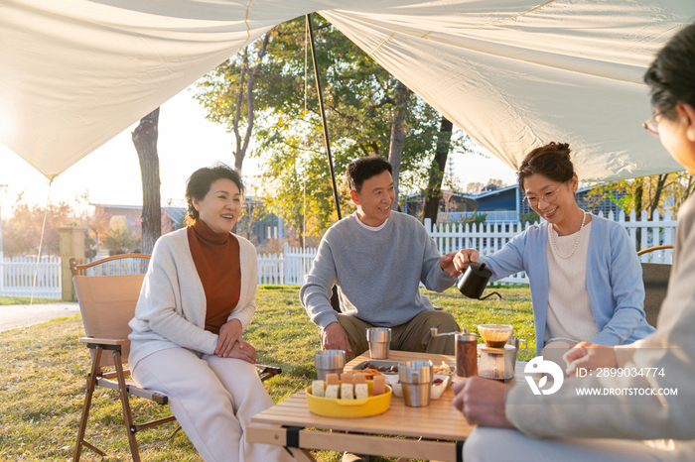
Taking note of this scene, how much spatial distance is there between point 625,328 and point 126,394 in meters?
2.32

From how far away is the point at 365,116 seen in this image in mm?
11617

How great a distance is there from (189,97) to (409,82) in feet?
37.1

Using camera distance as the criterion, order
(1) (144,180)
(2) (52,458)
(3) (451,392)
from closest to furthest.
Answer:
(3) (451,392) < (2) (52,458) < (1) (144,180)

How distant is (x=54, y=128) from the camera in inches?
110

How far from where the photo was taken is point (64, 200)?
2178cm

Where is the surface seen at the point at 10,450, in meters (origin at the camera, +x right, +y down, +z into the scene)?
(-1.97, 1.29, 3.00)

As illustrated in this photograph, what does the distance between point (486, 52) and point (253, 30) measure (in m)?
1.45

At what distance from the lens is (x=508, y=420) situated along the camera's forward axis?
1115mm

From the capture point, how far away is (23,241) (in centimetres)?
2017

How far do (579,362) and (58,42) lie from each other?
2504mm

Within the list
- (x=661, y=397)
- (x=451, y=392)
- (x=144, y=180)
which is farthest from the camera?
(x=144, y=180)

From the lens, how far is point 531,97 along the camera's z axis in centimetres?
357

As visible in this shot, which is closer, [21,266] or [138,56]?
[138,56]

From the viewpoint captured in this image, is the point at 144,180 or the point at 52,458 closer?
the point at 52,458

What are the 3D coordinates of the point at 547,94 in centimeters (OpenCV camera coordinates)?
(137, -93, 350)

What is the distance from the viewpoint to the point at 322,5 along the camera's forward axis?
2490 mm

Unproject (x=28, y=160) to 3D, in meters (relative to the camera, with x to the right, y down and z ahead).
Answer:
(-1.82, -0.40, 2.92)

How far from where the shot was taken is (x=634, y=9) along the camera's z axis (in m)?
2.41

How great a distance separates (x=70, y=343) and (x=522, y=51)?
19.2ft

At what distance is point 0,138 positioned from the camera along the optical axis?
278cm

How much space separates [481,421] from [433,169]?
12.2 meters

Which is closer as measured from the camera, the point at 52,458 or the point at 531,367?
the point at 531,367
